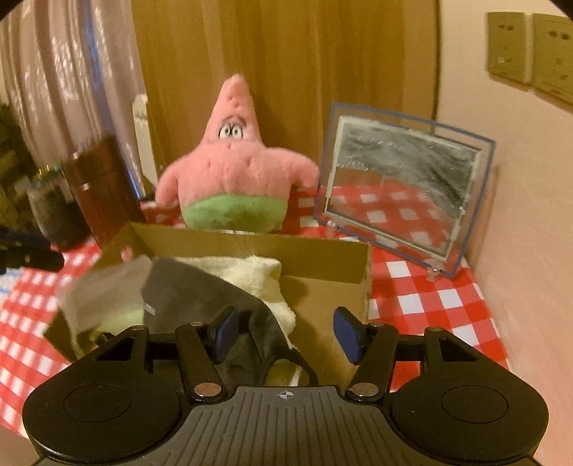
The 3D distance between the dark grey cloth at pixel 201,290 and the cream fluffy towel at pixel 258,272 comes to 7.2 cm.
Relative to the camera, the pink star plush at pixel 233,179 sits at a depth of 31.8 cm.
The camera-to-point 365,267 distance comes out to 28.6 cm.
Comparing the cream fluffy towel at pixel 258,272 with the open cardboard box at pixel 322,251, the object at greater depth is the open cardboard box.
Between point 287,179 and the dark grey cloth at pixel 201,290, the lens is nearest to the dark grey cloth at pixel 201,290.
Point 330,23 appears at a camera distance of 29.4 cm.
